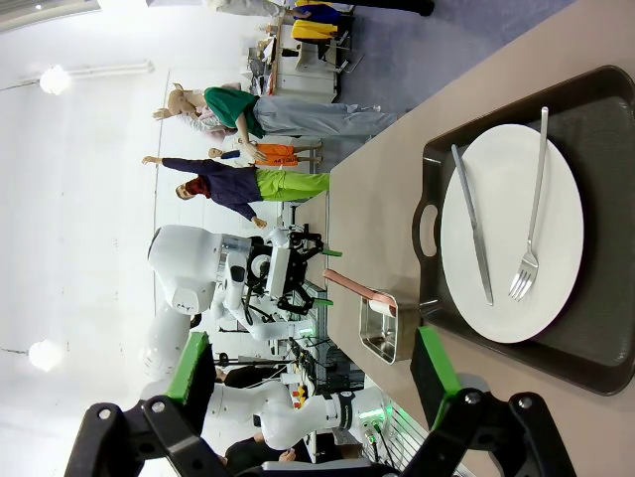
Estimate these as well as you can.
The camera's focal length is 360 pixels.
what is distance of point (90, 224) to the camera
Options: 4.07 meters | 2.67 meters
4.07 meters
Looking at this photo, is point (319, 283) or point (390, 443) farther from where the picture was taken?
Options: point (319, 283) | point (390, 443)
point (319, 283)
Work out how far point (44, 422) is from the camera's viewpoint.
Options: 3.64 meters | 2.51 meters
3.64 meters
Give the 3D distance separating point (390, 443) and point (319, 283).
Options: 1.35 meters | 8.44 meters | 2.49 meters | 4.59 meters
1.35 meters
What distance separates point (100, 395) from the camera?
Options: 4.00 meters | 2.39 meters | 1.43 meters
4.00 meters
